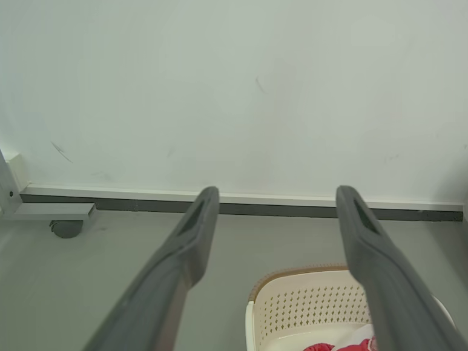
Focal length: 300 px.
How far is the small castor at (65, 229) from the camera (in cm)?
60.0
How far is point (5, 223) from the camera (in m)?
0.593
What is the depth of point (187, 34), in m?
0.549
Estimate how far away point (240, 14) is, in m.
0.541
